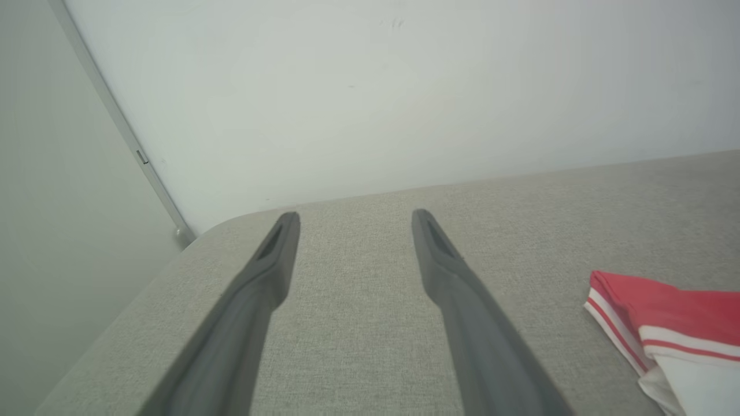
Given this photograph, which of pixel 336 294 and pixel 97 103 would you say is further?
pixel 97 103

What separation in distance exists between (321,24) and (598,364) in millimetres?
613

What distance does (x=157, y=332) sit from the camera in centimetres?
29.1

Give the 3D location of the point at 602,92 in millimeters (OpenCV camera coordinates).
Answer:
(448, -205, 528)

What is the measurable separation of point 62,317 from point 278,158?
516mm

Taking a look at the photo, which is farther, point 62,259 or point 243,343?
point 62,259

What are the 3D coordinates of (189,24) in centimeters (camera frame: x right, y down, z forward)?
(-36.3, -35.0, 55.0)

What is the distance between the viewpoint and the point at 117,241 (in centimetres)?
62.0

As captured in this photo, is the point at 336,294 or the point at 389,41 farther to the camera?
the point at 389,41

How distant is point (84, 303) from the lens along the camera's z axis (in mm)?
536

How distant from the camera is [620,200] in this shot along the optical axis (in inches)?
12.79

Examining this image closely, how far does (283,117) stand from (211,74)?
0.173 m

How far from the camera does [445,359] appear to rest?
0.206 metres

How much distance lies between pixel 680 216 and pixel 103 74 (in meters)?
1.041

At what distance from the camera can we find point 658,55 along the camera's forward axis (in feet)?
1.598

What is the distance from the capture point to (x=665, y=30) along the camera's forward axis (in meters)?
0.467

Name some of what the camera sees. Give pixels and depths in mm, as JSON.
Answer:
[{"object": "garment", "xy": [665, 312], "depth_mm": 171}]

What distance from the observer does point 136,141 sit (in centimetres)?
68.7
